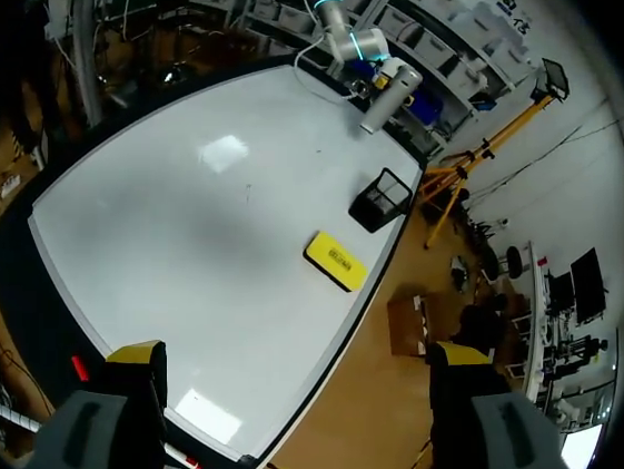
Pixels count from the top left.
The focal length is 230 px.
Query: A crop window starts centred on the image; to bring it closer to the glossy whiteboard at (172,236), should it slide right or left?
A. left B. right
Result: A. left
Query: Would turning the camera left reduce the error in centring the glossy whiteboard at (172,236)?
A. yes B. no
Result: A. yes
